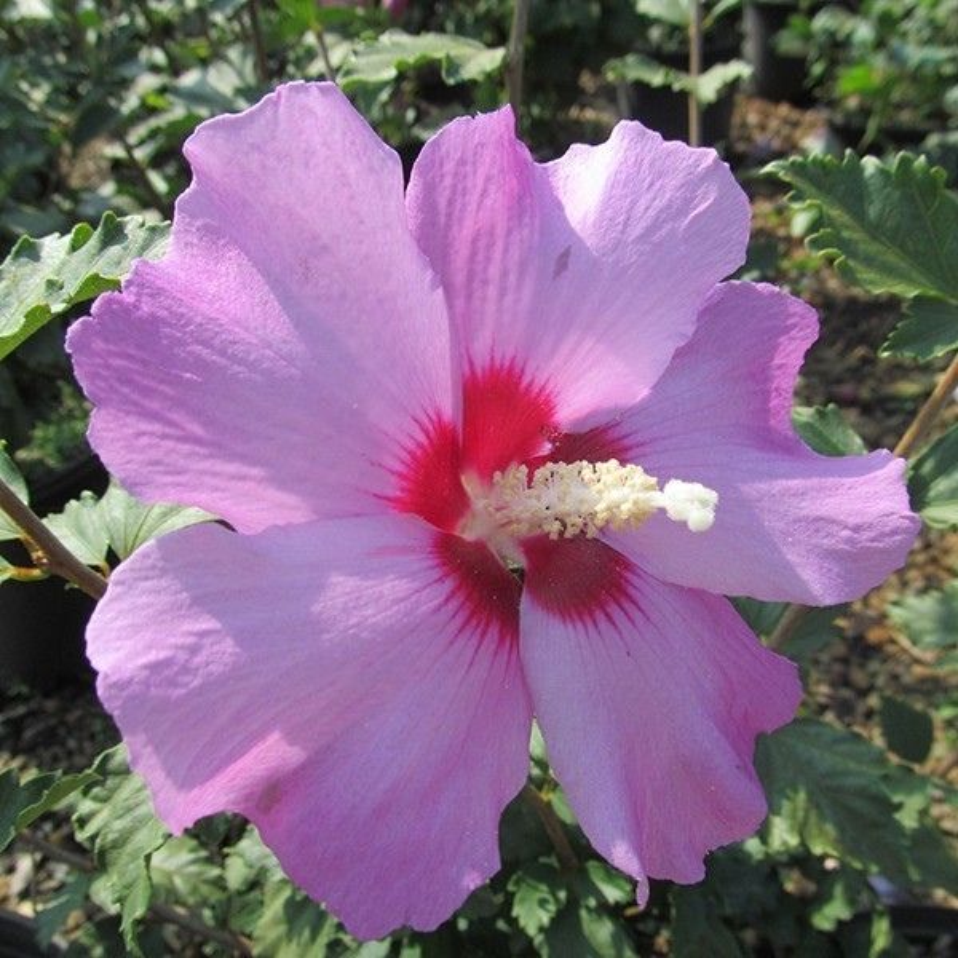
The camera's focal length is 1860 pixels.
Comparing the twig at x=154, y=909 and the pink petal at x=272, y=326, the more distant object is the twig.
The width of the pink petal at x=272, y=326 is 47mm.
